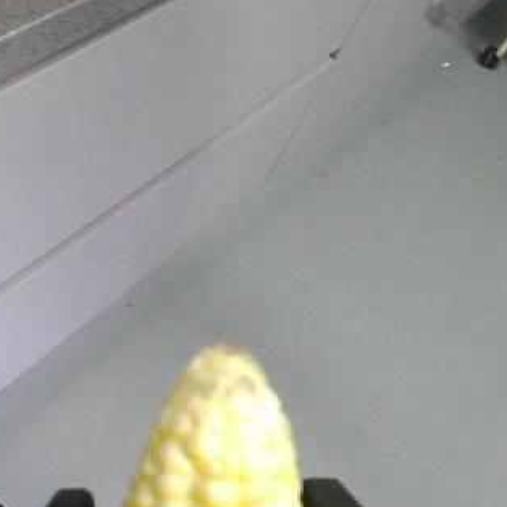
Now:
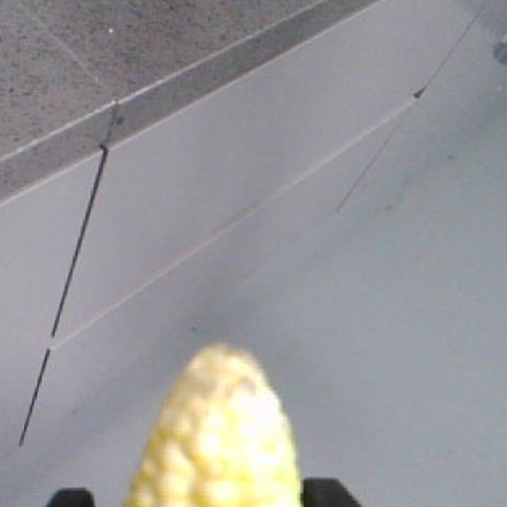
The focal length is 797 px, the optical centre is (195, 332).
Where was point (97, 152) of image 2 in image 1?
out of view
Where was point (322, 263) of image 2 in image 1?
[257, 234]
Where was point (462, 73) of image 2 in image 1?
[381, 33]
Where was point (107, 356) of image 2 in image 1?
[28, 334]
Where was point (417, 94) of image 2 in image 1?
[333, 54]
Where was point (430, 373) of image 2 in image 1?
[369, 337]
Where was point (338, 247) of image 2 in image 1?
[273, 217]
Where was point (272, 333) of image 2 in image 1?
[208, 306]
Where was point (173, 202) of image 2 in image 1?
[66, 168]
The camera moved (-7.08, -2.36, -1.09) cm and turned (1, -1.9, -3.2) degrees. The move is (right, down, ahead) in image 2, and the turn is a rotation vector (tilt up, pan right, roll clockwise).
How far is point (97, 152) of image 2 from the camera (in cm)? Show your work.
Same point in image 1: out of view, so can't triangulate
Depth by eye ≈ 59.5 cm
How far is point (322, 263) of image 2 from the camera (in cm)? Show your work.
Same point in image 1: (257, 234)
Lens distortion: small
Without the rotation = (257, 234) rotated by (-1, 1.9, 3.2) degrees = (289, 252)
Disparity in x = 289 − 322 = -33 px
Pixels from centre = 289 − 195 = 94 px
Depth = (focal length × move right − pixels from centre × move ahead) ÷ disparity = (797 × (-7.08) − 94 × (-1.09)) ÷ (-33) = (-5642.76 − (-102.46)) ÷ (-33) = -5540.3 ÷ (-33) = 167.9 cm
